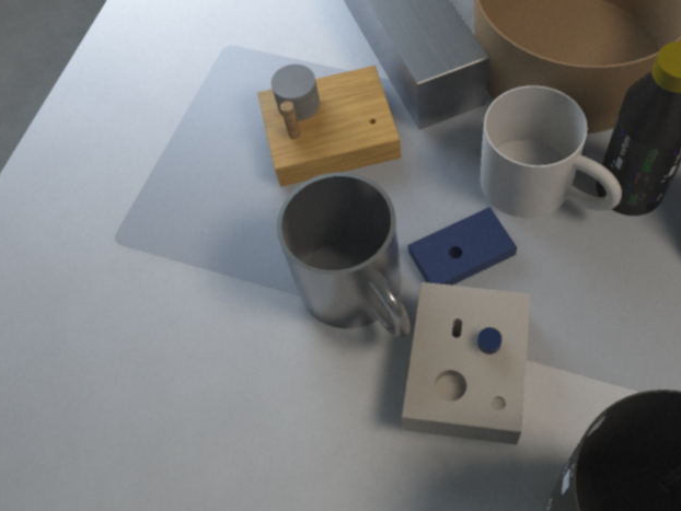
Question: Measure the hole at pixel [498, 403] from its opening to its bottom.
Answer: 3 millimetres.

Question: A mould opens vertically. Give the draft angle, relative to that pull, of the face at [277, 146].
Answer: 90 deg.

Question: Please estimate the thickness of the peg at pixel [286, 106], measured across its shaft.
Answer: 10 millimetres.

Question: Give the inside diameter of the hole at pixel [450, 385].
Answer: 21 millimetres.

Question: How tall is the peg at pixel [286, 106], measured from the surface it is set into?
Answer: 35 millimetres.

